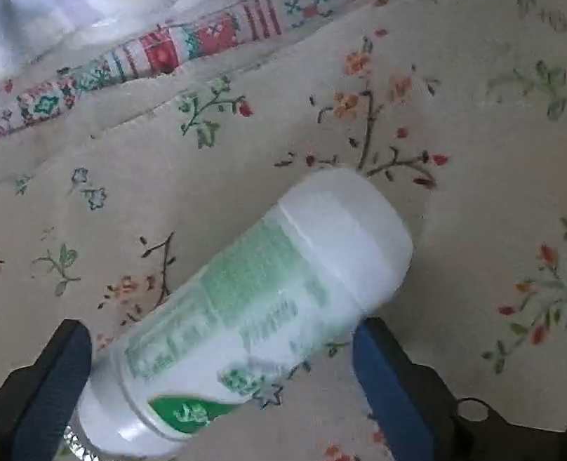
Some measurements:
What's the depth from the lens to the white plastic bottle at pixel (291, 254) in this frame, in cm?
10.2 cm.
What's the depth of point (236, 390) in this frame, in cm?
10.3 cm.
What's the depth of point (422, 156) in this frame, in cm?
12.9 cm.
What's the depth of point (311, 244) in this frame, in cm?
10.1 cm.
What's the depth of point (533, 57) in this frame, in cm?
12.6 cm.
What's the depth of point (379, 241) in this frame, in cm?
10.2 cm.
